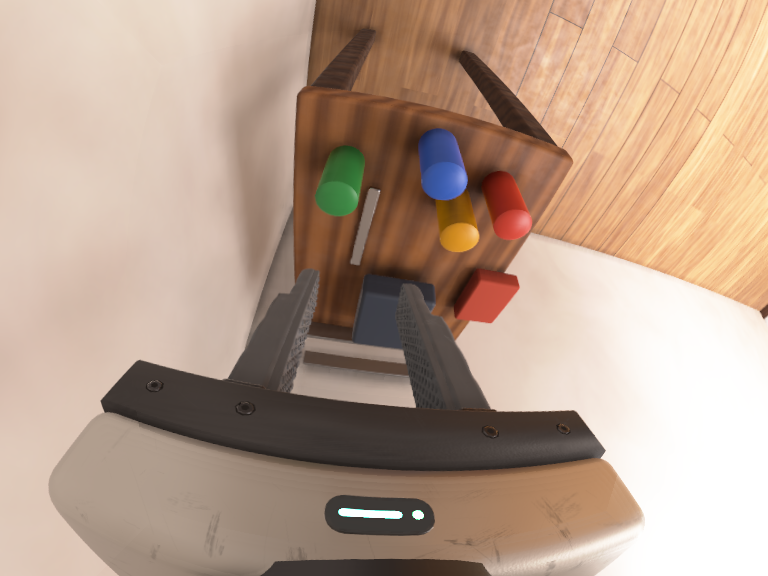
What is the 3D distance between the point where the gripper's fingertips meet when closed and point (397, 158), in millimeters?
287

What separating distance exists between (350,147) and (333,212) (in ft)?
0.330

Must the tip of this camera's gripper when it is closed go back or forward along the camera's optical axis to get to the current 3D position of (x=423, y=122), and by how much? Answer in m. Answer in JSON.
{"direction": "forward", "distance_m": 0.174}

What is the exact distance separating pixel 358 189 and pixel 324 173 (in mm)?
47

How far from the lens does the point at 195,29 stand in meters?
0.291

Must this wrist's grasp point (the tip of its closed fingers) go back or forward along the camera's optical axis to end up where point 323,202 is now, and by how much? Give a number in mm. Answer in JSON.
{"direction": "forward", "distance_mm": 169}

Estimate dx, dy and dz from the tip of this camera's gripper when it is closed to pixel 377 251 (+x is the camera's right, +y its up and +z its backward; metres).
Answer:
(0.005, 0.068, -0.365)

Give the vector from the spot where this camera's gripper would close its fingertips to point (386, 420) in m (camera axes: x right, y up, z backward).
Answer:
(0.017, -0.027, 0.135)

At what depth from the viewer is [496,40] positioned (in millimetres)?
838

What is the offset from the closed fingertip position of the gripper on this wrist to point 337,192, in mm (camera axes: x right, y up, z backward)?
(-37, 114, -157)

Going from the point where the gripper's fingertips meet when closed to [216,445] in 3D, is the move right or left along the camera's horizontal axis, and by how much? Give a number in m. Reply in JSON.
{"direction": "left", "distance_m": 0.017}

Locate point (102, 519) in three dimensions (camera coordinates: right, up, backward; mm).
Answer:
(-46, -38, -30)

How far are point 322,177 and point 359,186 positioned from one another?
1.83 inches

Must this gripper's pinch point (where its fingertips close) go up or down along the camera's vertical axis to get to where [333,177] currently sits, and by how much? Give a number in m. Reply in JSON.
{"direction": "up", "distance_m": 0.131}

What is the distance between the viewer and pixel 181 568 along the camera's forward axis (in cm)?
3.1

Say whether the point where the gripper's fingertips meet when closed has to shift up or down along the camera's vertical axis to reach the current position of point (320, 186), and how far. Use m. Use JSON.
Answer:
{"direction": "up", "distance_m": 0.121}

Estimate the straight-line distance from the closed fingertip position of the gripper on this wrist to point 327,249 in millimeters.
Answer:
382

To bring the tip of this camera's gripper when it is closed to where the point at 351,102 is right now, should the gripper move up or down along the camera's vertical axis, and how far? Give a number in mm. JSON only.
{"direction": "up", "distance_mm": 235}

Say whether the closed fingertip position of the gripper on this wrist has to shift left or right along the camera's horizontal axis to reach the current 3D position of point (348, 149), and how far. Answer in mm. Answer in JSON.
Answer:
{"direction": "left", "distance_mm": 31}

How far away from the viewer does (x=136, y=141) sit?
0.268 metres
